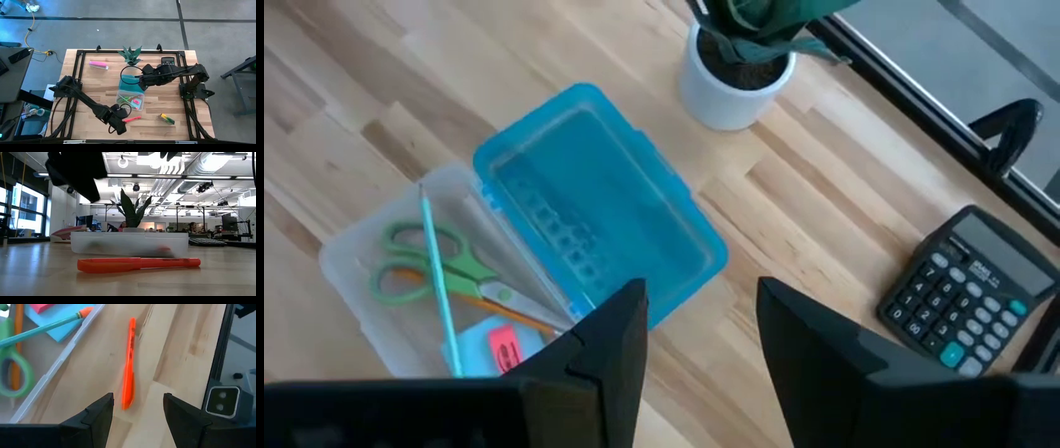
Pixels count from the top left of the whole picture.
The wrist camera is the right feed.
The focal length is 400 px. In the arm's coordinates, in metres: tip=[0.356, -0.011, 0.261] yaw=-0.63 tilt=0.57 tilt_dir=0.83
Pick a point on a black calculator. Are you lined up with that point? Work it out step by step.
Black calculator: pixel (960, 293)
Where the gripper would land: (661, 304)
Offset right in the image ≈ 0.295 m
Offset up in the image ≈ 0.013 m
Image right, in the arm's axes = (cos(yaw), sin(yaw)) = (cos(-0.63), sin(-0.63)) = (0.808, -0.589)
Image up, in the arm's axes = (-sin(yaw), cos(yaw)) = (0.589, 0.808)
Move = offset right × image right + offset up × image up = 0.295 × (0.808, -0.589) + 0.013 × (0.589, 0.808) = (0.246, -0.163) m
New position = tip + move = (0.356, -0.011) + (0.246, -0.163) = (0.602, -0.174) m
Length of the move = √(0.246² + (-0.163)²) = 0.295 m
Lined up (within 0.02 m)? 0.295 ≥ 0.02, so no
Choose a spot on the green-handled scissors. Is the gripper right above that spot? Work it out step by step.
Green-handled scissors: pixel (421, 260)
Where the gripper would land: (661, 304)
Offset right in the image ≈ -0.216 m
Offset up in the image ≈ 0.037 m
Image right, in the arm's axes = (cos(yaw), sin(yaw)) = (cos(-0.63), sin(-0.63)) = (0.808, -0.589)
Image up, in the arm's axes = (-sin(yaw), cos(yaw)) = (0.589, 0.808)
Move = offset right × image right + offset up × image up = -0.216 × (0.808, -0.589) + 0.037 × (0.589, 0.808) = (-0.153, 0.157) m
New position = tip + move = (0.356, -0.011) + (-0.153, 0.157) = (0.203, 0.146) m
Length of the move = √((-0.153)² + 0.157²) = 0.219 m
Lined up (within 0.02 m)? 0.219 ≥ 0.02, so no
